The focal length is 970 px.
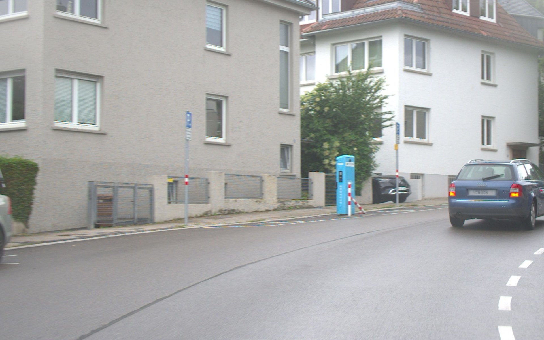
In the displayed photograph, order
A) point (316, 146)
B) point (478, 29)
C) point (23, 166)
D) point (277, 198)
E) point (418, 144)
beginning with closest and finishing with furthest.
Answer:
point (23, 166)
point (277, 198)
point (316, 146)
point (418, 144)
point (478, 29)

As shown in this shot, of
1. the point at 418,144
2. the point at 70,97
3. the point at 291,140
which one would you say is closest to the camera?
the point at 70,97

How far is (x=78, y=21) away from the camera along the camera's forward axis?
26551 mm

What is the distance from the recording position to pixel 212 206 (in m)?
29.4

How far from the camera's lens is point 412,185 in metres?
37.7

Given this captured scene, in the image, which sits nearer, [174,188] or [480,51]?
[174,188]

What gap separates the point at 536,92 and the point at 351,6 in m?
10.2

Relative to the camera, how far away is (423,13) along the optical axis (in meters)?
40.9

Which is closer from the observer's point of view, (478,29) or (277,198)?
(277,198)

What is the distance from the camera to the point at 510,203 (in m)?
19.0

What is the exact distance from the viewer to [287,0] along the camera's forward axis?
34.0 meters

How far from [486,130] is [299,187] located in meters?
13.2

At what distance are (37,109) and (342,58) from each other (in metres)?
19.9

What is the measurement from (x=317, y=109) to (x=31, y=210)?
1719cm

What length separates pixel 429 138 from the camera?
41.5m

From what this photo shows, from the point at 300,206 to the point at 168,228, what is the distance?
981 centimetres

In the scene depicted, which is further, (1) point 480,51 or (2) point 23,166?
(1) point 480,51

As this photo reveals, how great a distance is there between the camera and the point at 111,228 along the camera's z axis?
24.4 meters

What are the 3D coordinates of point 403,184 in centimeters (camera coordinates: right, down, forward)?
(478, 65, 3466)

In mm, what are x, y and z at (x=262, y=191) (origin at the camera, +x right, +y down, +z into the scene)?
(-248, 832, 32987)

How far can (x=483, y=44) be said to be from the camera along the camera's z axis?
145 ft

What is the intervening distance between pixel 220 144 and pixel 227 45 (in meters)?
3.44

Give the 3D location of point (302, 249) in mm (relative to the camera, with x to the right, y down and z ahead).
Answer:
(525, 1337, 15799)
